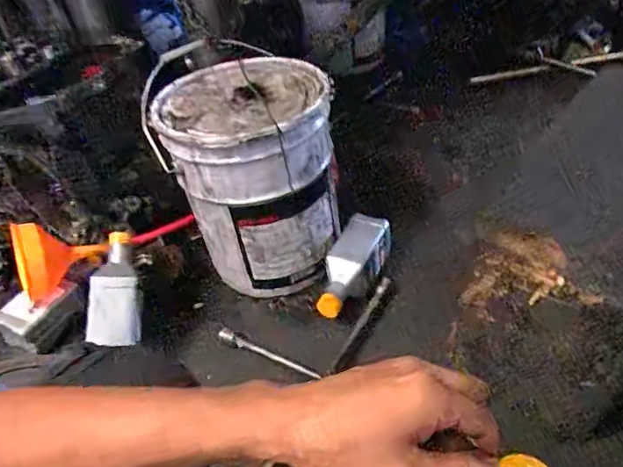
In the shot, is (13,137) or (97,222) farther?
(97,222)

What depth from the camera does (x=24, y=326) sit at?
98.1 centimetres

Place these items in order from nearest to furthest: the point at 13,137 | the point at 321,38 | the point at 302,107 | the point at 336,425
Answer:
the point at 336,425 < the point at 302,107 < the point at 13,137 < the point at 321,38

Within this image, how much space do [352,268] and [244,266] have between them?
0.686ft

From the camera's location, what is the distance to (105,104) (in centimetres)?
104.4

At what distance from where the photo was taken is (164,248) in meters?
1.063

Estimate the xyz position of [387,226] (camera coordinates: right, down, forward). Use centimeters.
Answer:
(14.9, -1.5, 103.0)

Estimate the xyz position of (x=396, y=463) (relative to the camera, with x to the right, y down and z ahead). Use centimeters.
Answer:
(4.7, 12.7, 28.9)

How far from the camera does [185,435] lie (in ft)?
0.988

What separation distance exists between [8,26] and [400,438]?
1.118m

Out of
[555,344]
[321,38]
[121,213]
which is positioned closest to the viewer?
[555,344]

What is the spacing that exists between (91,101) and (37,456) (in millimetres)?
870

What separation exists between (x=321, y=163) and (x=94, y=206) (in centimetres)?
56.6

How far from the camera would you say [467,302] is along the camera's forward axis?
0.713 m

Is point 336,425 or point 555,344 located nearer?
point 336,425

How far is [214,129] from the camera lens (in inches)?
33.14

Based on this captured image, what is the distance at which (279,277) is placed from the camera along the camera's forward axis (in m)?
1.022

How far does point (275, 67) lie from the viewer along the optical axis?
1004 mm

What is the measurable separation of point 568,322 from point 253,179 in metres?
0.550

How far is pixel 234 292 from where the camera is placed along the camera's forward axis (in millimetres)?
1042

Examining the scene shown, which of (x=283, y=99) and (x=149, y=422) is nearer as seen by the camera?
(x=149, y=422)

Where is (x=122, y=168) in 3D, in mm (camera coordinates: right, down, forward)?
(-398, -139, 1136)

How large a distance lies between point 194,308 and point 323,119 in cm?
46.0
